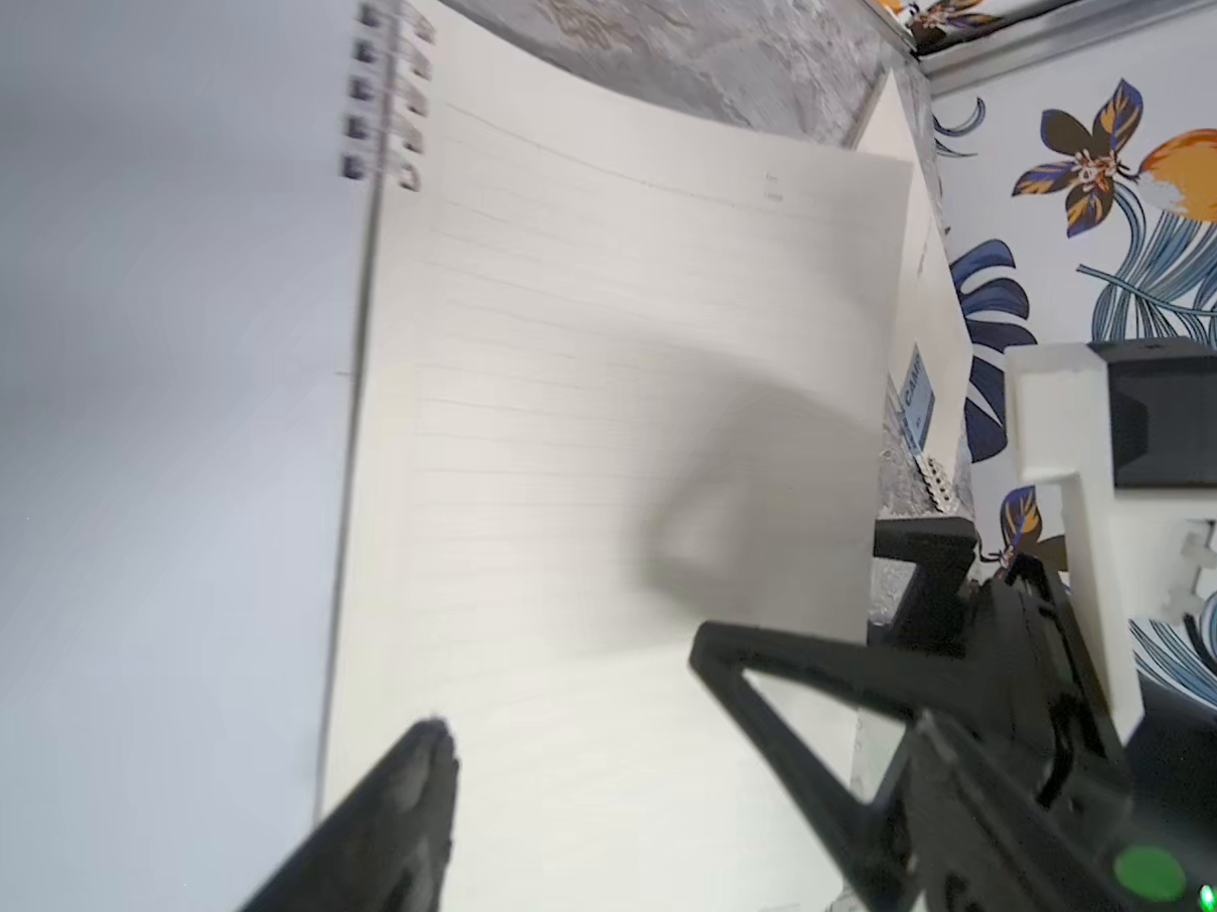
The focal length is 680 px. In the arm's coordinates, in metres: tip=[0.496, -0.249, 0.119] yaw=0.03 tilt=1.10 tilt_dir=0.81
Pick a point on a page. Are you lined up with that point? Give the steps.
Page: pixel (573, 542)
Going straight down, the gripper lands at: (325, 672)
Offset right in the picture ≈ 0.072 m
Offset up in the picture ≈ 0.026 m
Picture right, in the arm's axes = (cos(yaw), sin(yaw)) = (cos(0.03), sin(0.03)) = (1.000, 0.030)
Picture up, in the arm's axes = (-sin(yaw), cos(yaw)) = (-0.030, 1.000)
Move = offset right × picture right + offset up × picture up = 0.072 × (1.000, 0.030) + 0.026 × (-0.030, 1.000) = (0.071, 0.028) m
New position = tip + move = (0.496, -0.249) + (0.071, 0.028) = (0.567, -0.221) m
Length of the move = √(0.071² + 0.028²) = 0.076 m
Lined up (within 0.02 m)? 0.076 ≥ 0.02, so no
